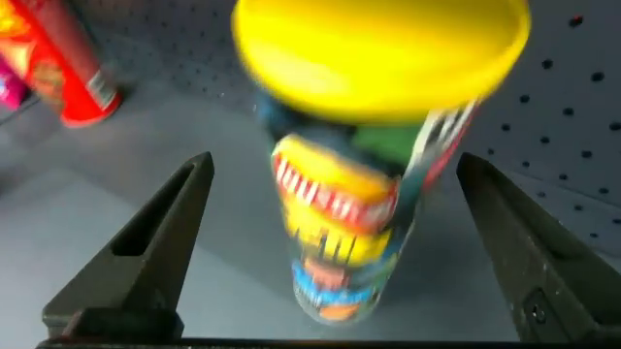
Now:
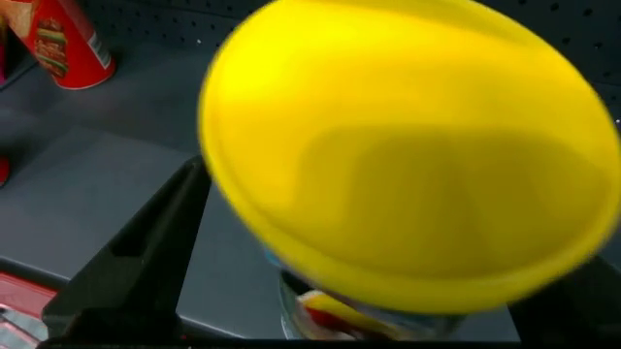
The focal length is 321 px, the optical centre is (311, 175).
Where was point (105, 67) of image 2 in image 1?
[104, 106]
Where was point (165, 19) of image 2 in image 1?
[173, 63]
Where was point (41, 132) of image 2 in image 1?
[26, 166]
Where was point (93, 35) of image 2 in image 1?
[94, 76]
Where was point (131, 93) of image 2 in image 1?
[123, 135]
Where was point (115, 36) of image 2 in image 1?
[132, 71]
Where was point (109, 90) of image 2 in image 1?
[103, 129]
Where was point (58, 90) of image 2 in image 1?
[60, 123]
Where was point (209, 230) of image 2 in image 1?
hidden
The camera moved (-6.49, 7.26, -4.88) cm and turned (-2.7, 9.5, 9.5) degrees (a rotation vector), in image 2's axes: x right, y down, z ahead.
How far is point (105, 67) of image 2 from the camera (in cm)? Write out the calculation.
Match in image 1: (104, 106)
Lens distortion: small
Corrected for the turn = (104, 106) rotated by (2.7, -9.5, -9.5) degrees = (4, 125)
Shift in x = 4 - 105 = -101 px
Pixels from centre = 4 - 311 = -307 px
Depth = (focal length · move right - pixels from centre · move ahead) / shift = (321 · (-6.49) - (-307) · (-4.88)) / (-101) = (-2083.29 - 1498.16) / (-101) = -3581.45 / (-101) = 35.5 cm
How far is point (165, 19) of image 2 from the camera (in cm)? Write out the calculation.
Match in image 1: (173, 63)
Lens distortion: small
Corrected for the turn = (173, 63) rotated by (2.7, -9.5, -9.5) degrees = (81, 66)
Shift in x = 81 - 165 = -84 px
Pixels from centre = 81 - 311 = -230 px
Depth = (focal length · move right - pixels from centre · move ahead) / shift = (321 · (-6.49) - (-230) · (-4.88)) / (-84) = (-2083.29 - 1122.4) / (-84) = -3205.69 / (-84) = 38.2 cm
